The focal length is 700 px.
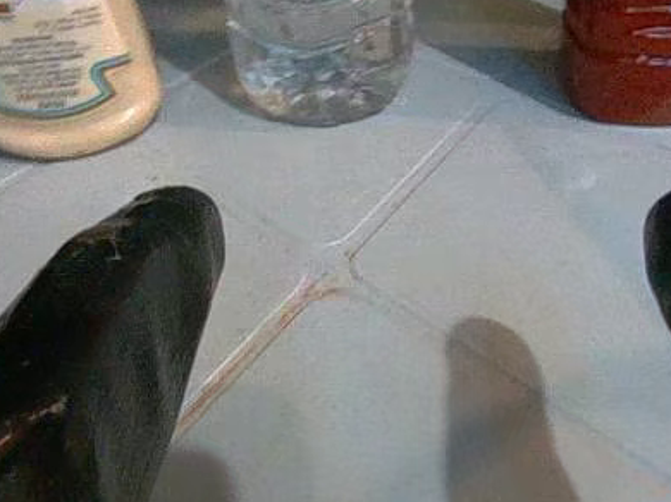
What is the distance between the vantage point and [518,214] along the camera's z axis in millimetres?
188

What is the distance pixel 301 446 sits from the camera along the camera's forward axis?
14.1 centimetres

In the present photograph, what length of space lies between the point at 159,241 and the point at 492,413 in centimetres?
8.4

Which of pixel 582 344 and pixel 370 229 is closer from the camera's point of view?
pixel 582 344

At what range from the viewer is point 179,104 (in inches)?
9.84

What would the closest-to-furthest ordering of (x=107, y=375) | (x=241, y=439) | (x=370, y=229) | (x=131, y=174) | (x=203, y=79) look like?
(x=107, y=375) → (x=241, y=439) → (x=370, y=229) → (x=131, y=174) → (x=203, y=79)

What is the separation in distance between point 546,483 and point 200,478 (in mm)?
64

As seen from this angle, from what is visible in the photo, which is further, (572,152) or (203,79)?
(203,79)

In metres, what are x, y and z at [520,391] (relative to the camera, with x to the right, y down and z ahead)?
(0.038, 0.029, 0.145)

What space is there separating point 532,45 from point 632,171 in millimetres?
88

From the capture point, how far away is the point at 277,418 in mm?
146

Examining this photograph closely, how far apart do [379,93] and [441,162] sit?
35 mm

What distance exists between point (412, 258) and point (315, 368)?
0.134ft

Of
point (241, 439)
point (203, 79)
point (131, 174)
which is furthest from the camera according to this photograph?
point (203, 79)

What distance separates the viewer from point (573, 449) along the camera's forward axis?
0.13 meters

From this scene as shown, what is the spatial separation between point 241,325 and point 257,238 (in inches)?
1.25

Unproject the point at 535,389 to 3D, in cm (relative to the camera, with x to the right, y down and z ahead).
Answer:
(4.1, 2.9, 14.4)

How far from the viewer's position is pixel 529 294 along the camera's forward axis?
0.17 meters

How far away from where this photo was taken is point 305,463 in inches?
5.41

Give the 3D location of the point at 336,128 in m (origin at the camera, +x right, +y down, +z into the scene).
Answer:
(0.000, -0.041, 0.230)

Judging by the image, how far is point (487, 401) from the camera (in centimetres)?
14.4

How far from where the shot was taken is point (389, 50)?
0.724 feet

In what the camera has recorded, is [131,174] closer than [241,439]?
No
